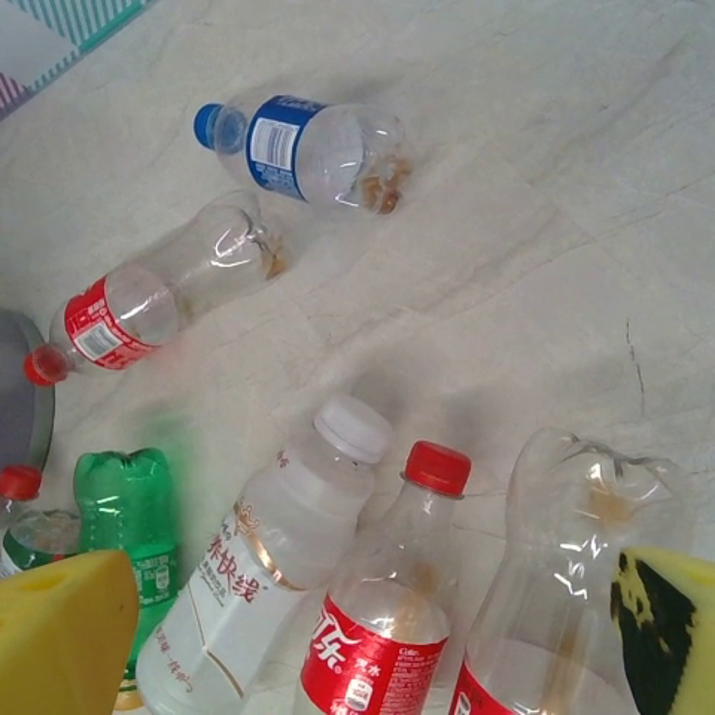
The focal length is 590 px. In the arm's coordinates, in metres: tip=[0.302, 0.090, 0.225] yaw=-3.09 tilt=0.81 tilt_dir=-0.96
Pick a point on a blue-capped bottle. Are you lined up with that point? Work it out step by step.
Blue-capped bottle: pixel (325, 155)
Spot straight below the gripper: (591, 510)
Gap right in the image: about -0.110 m
Gap up in the image: about 0.186 m
Image right, in the arm's axes = (cos(yaw), sin(yaw)) = (cos(-3.09), sin(-3.09)) = (-0.999, -0.052)
Image up, in the arm's axes = (-sin(yaw), cos(yaw)) = (0.052, -0.999)
Move = gap right * image right + gap up * image up = -0.110 * (-0.999, -0.052) + 0.186 * (0.052, -0.999) = (0.120, -0.180) m
New position = tip + move = (0.302, 0.090) + (0.120, -0.180) = (0.422, -0.090) m
Length of the move = sqrt(0.120^2 + (-0.180)^2) = 0.216 m
Lined up (within 0.02 m)? 0.216 >= 0.02, so no
